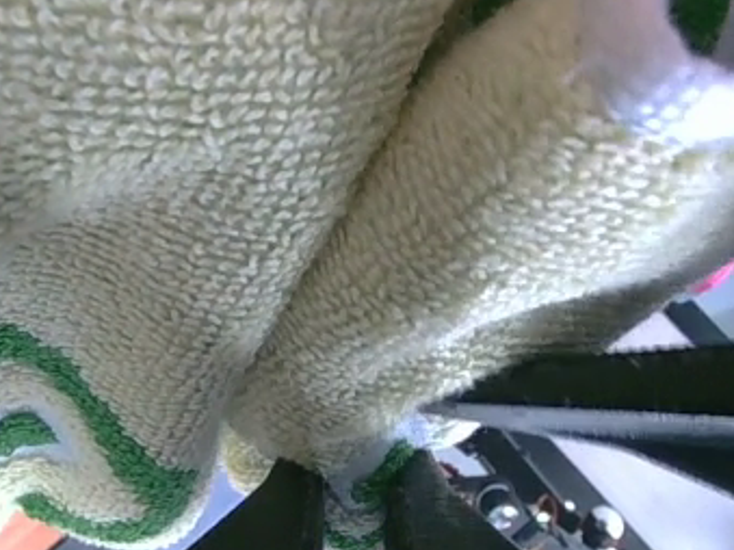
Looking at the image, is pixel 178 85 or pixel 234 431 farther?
pixel 234 431

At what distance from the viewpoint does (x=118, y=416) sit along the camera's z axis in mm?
114

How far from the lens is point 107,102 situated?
0.239 feet

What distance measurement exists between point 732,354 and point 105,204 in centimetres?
6.5

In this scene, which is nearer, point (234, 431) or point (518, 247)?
point (518, 247)

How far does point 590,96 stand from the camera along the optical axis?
64mm

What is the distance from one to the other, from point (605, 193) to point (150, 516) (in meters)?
0.091

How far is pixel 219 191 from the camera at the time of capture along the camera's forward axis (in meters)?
0.085

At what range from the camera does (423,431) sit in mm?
110

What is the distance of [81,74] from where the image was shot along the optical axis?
0.070m

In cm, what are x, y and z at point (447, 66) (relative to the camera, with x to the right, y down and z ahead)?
(0.7, -1.9, 7.9)

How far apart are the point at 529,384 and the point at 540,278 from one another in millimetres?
20

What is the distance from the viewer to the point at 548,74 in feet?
0.217

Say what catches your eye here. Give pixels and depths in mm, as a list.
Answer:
- folded towel (89, 72): 70 mm

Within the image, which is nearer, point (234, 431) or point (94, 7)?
point (94, 7)

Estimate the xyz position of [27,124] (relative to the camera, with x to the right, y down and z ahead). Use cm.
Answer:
(-2.9, -1.3, 7.2)

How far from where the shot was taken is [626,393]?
0.088 meters

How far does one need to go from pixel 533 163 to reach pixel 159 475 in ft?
0.259
